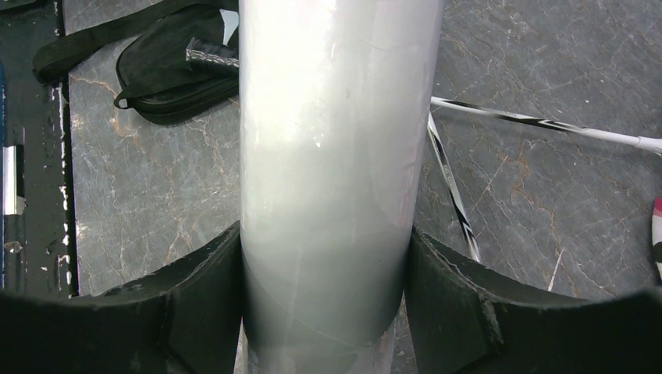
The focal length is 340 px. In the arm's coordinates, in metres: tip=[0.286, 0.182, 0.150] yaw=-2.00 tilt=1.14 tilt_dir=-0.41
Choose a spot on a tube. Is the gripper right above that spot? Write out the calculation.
Tube: at (339, 156)
Going straight down, the gripper lands at: (325, 225)
Offset right in the image ≈ 0.007 m
Offset up in the image ≈ 0.010 m
Image right, in the arm's axes = (cos(yaw), sin(yaw)) = (cos(-2.00), sin(-2.00)) = (-0.416, -0.909)
Image up, in the arm's axes = (-sin(yaw), cos(yaw)) = (0.909, -0.416)
Move = offset right · image right + offset up · image up = 0.007 · (-0.416, -0.909) + 0.010 · (0.909, -0.416) = (0.006, -0.011) m
Goal = tip + move = (0.286, 0.182) + (0.006, -0.011) = (0.292, 0.171) m
Length of the move = √(0.006² + (-0.011)²) = 0.013 m
Lined up (within 0.02 m)? 0.013 < 0.02, so yes
